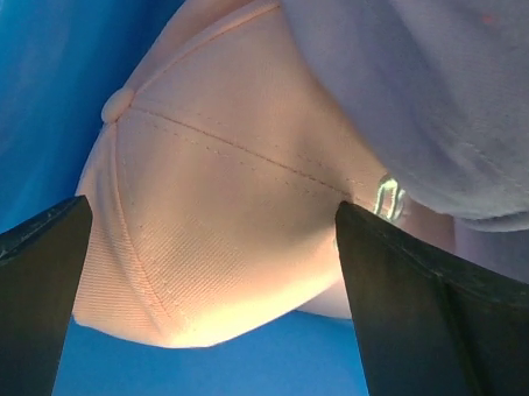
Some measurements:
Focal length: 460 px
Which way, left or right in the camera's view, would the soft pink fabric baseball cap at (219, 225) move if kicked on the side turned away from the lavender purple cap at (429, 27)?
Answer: right
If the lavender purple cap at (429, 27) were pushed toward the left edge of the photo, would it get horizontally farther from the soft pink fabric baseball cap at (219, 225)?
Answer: no
